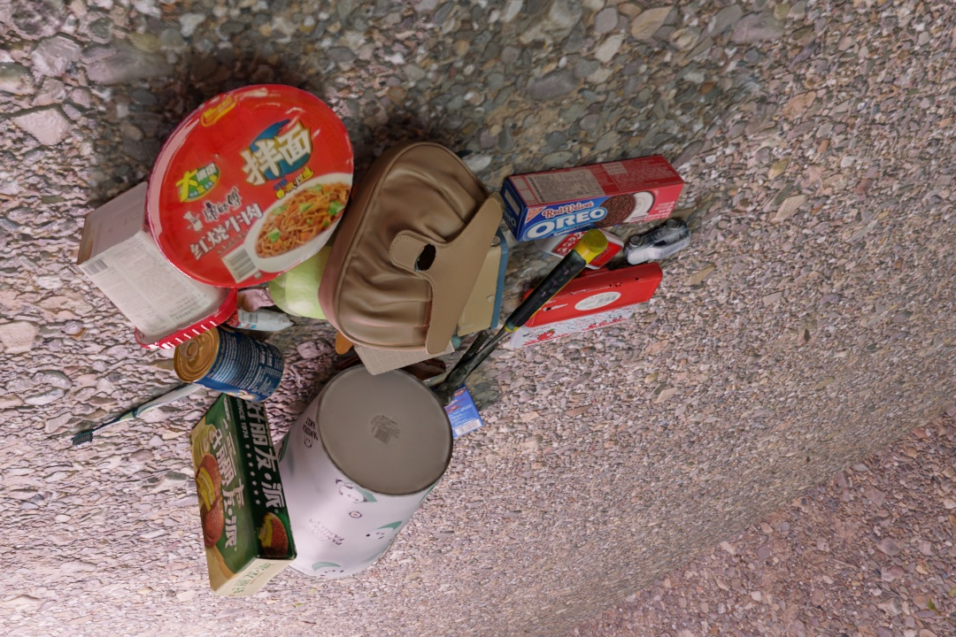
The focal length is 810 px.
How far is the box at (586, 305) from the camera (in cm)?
115.5
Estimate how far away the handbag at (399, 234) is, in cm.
78.6
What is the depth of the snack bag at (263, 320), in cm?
94.6
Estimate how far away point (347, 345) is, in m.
1.069
